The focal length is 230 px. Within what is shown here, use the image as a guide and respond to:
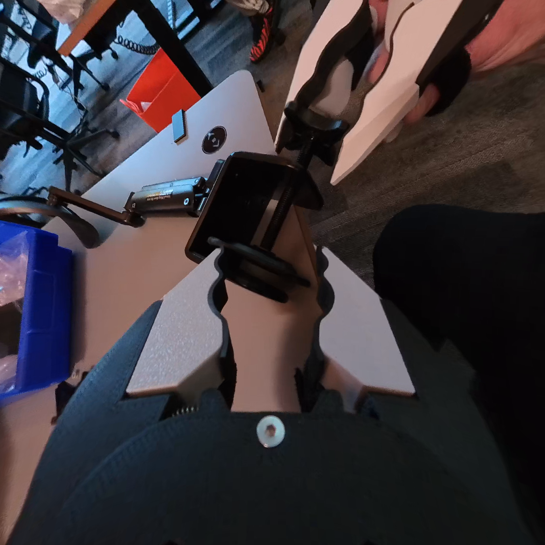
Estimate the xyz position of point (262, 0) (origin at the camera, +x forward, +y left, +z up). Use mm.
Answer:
(1175, 50, 1399)

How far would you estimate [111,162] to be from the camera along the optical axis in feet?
6.325

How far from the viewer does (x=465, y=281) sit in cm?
29.8

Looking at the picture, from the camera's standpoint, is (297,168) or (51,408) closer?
(297,168)

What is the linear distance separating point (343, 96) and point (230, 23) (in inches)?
84.23

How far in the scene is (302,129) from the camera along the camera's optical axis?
0.160 metres

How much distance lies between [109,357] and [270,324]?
0.127 m

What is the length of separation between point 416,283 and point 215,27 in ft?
7.593

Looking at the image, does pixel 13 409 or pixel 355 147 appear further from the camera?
pixel 13 409

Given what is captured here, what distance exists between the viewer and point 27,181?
8.852 feet

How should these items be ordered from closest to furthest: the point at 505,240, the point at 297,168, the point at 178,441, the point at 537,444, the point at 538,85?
the point at 178,441 < the point at 297,168 < the point at 537,444 < the point at 505,240 < the point at 538,85

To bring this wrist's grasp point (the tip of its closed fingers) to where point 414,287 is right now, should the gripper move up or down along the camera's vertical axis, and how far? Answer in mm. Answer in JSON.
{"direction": "down", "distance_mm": 39}

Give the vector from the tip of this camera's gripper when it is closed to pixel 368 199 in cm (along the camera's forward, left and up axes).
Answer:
(77.8, -38.9, 28.0)

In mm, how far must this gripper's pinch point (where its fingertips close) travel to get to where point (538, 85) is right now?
1230

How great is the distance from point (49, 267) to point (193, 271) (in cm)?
32.7

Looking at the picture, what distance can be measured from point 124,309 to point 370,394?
0.290m

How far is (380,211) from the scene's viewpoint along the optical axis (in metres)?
0.900

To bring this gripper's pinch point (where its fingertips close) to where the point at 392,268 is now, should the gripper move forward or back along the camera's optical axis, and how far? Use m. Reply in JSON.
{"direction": "forward", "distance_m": 0.253}

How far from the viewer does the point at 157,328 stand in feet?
0.258

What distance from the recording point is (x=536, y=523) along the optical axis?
181 millimetres

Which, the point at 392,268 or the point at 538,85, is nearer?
the point at 392,268

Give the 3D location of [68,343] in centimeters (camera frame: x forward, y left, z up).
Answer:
(29.8, 26.6, -9.2)

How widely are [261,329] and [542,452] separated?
0.268 metres

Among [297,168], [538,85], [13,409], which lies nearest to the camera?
[297,168]

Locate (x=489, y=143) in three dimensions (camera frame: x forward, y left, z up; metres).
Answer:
(0.787, -0.747, 0.443)

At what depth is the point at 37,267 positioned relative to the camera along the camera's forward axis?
0.291m

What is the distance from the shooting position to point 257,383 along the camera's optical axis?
0.590 ft
